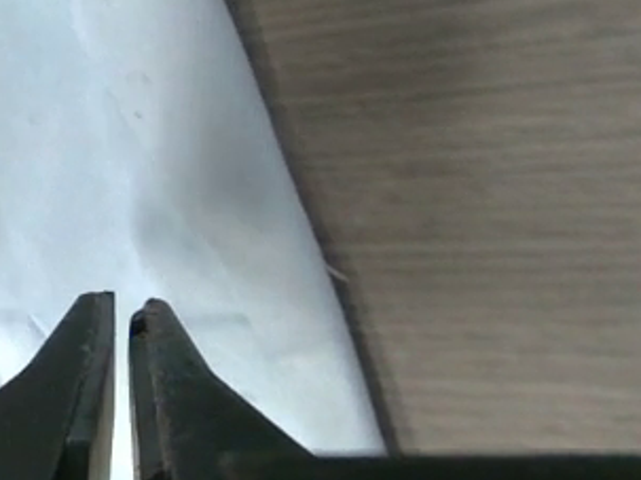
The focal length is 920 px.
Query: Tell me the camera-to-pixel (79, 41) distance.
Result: about 0.147 meters
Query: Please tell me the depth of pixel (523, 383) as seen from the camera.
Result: about 0.158 meters
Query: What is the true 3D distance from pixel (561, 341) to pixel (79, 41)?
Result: about 0.091 meters
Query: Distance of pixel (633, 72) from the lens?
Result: about 0.130 meters
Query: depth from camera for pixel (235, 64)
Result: about 0.143 meters
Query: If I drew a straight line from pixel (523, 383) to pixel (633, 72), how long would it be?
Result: about 0.054 meters
